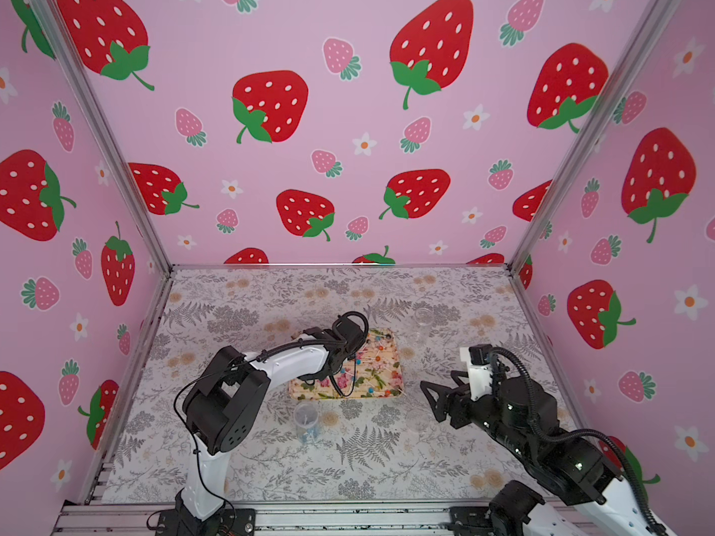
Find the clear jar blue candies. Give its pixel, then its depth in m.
(308, 425), 0.791 m
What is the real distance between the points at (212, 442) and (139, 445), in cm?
46.7
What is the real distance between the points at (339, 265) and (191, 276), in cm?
50.2
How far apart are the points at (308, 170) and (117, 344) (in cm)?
70.5
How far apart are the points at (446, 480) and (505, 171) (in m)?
0.819
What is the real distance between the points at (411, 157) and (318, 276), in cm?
45.6
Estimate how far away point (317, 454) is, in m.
0.856
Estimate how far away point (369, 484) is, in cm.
81.2
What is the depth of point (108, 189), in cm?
96.0
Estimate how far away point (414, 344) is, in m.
1.051
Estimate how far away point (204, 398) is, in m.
0.535
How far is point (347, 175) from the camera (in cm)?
102.9
